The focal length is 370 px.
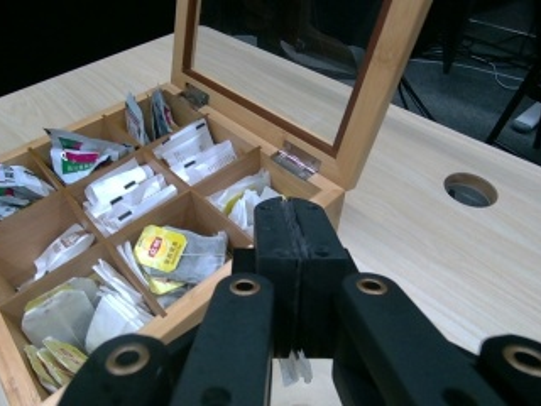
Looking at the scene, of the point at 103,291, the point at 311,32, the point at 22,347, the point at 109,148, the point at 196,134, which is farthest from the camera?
the point at 196,134

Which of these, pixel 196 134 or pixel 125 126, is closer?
pixel 196 134

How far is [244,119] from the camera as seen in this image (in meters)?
0.321

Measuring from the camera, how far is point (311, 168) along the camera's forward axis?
285 mm

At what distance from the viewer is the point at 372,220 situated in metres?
0.349

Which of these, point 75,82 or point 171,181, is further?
point 75,82

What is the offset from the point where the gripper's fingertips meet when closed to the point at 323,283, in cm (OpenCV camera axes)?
(0.8, 1.1, -3.3)

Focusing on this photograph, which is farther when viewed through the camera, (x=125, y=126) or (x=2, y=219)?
(x=125, y=126)

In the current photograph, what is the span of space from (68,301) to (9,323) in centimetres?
3.2

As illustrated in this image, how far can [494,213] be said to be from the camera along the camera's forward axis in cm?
35.5

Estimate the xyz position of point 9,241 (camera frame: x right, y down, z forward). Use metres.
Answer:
(-0.190, 0.028, 0.257)

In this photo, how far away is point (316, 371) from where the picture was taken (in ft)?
0.834

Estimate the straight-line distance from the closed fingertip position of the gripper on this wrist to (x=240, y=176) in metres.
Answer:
0.191

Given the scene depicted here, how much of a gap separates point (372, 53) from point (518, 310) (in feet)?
0.728

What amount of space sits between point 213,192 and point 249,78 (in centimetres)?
10.8

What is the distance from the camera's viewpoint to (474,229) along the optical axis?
343 millimetres

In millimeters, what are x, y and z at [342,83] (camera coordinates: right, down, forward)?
(50, -83, 259)

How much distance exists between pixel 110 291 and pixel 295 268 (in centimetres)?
19.1

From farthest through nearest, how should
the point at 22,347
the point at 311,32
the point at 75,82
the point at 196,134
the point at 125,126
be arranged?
the point at 75,82
the point at 125,126
the point at 196,134
the point at 311,32
the point at 22,347

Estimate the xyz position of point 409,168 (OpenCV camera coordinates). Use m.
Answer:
(0.149, -0.037, 0.401)

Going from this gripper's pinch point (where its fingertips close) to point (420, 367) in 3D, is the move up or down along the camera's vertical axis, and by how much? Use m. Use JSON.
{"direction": "down", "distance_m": 0.016}

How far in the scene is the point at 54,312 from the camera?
0.218 m

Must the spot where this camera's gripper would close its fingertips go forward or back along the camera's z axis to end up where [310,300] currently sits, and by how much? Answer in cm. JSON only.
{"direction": "back", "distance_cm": 3.3}

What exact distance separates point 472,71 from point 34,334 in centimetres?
212.9

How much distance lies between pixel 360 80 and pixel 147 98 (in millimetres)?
217

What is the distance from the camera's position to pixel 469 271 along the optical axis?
0.310 m

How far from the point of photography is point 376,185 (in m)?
0.382
